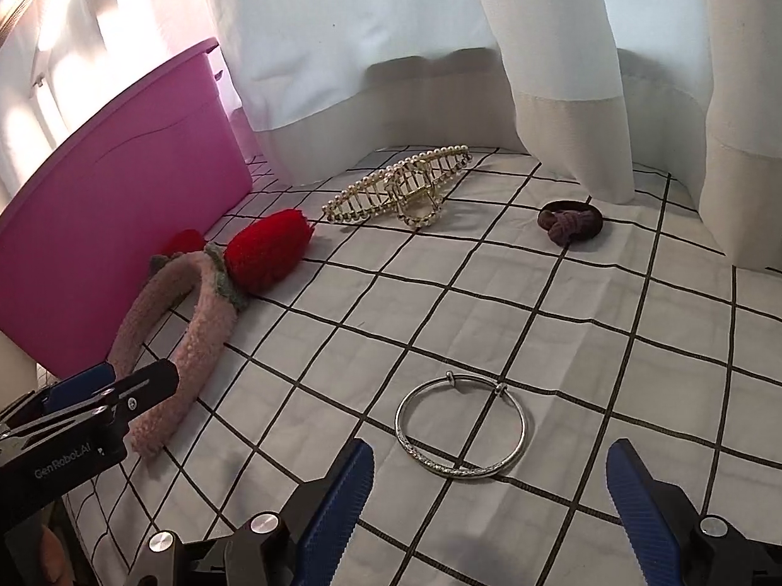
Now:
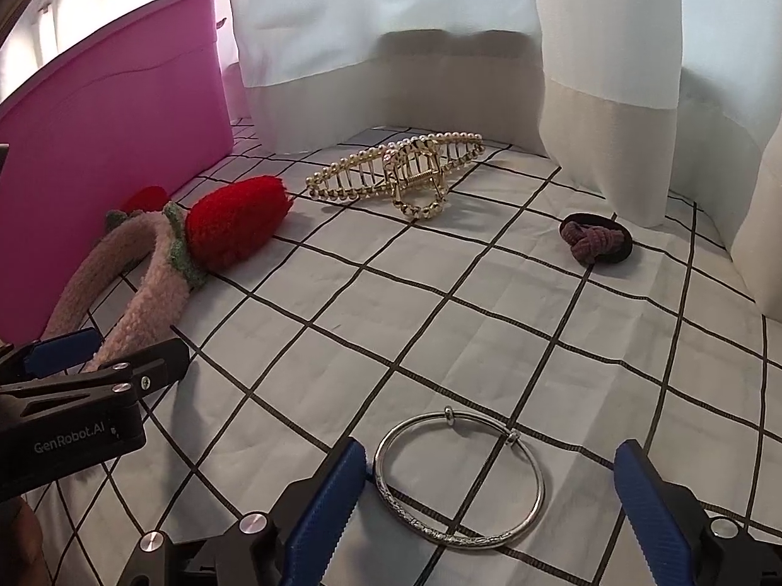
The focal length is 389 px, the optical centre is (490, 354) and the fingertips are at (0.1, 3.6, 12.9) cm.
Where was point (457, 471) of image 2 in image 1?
[460, 419]
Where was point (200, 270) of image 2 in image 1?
[243, 294]
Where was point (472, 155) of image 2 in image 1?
[462, 164]
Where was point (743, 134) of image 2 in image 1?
[693, 104]
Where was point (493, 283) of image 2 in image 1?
[484, 271]
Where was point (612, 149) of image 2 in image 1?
[574, 141]
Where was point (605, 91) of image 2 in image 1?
[556, 93]
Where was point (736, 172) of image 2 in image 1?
[693, 139]
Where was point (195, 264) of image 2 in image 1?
[238, 290]
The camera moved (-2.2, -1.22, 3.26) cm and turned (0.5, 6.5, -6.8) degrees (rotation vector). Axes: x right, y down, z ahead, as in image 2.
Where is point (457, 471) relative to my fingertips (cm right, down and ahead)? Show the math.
In image 1: (460, 419)
Lens distortion: small
With the camera's turn undone = (460, 419) rotated by (-0.5, -6.5, 6.8) degrees = (407, 417)
Disparity in y = 417 − 471 = -54 px
Pixels from centre = 417 − 354 = 63 px
Depth = (focal length × move down − pixels from centre × move ahead) / disparity = (389 × (-1.22) − 63 × 3.26) / (-54) = (-474.58 − 205.38) / (-54) = -679.96 / (-54) = 12.6 cm
Right of the camera = (x − centre x) × depth / focal length = (457 − 490) × 12.6 / 389 = -1.1 cm
Down from the camera = (y − centre y) × depth / focal length = (471 − 354) × 12.6 / 389 = 3.8 cm
Offset = (right, down, depth) − fingertips = (-1.1, 3.8, 12.6) − (0.1, 3.6, 12.9) = (-1.2, 0.2, -0.3) cm
Between the fingers? yes
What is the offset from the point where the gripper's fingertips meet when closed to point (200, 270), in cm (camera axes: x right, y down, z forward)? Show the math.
In image 1: (243, 294)
Lens distortion: too large to triangulate
Depth by eye ≈ 16.5 cm
Right of the camera ≈ -15.8 cm
Down from the camera ≈ -4.6 cm
Offset = (right, down, depth) − fingertips = (-15.8, -4.6, 16.5) − (0.1, 3.6, 12.9) = (-15.9, -8.2, 3.6) cm
Between the fingers? no
